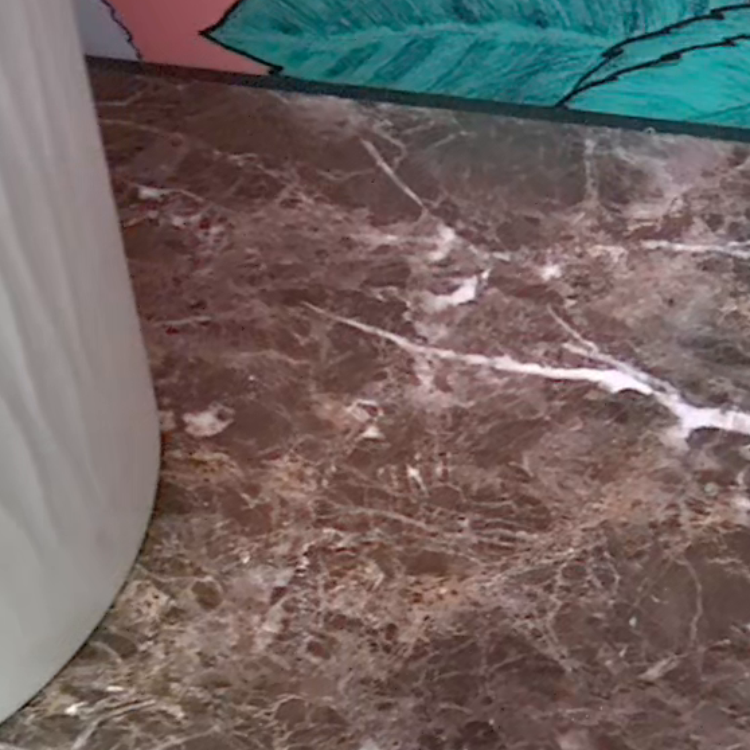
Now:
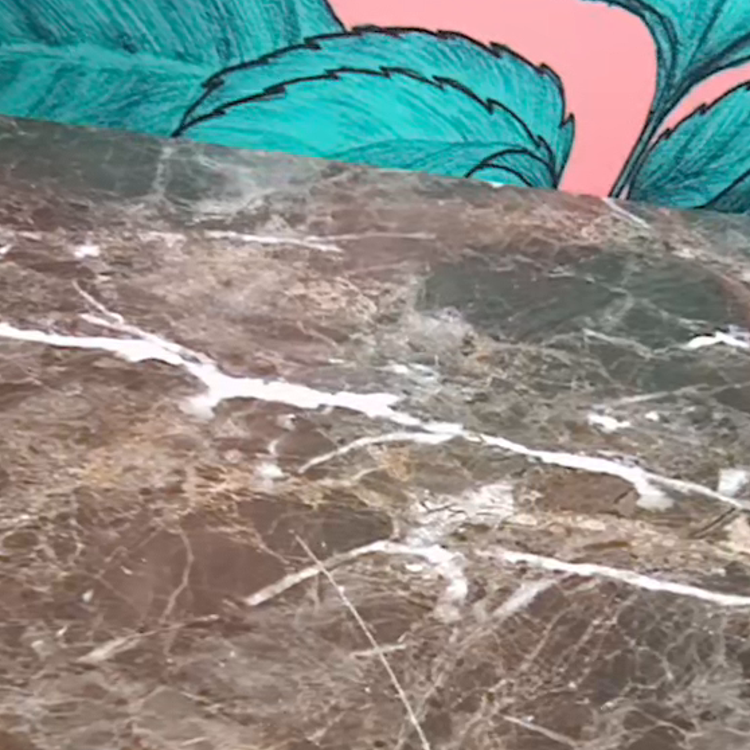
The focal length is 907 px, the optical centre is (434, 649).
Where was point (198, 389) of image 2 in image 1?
[671, 420]
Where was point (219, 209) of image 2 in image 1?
[647, 213]
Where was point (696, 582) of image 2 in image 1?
out of view
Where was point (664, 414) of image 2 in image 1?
out of view
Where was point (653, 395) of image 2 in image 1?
out of view
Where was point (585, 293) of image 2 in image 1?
out of view
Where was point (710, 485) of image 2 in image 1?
out of view
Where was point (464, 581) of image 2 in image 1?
out of view
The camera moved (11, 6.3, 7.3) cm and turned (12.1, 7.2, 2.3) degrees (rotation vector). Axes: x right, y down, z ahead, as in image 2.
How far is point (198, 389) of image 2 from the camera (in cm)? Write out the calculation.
Same point in image 1: (671, 420)
Lens distortion: small, but non-square pixels can throw off triangulation
Depth ≈ 26.6 cm
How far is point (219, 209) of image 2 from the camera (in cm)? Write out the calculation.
Same point in image 1: (647, 213)
Lens distortion: small, but non-square pixels can throw off triangulation
Depth ≈ 32.7 cm
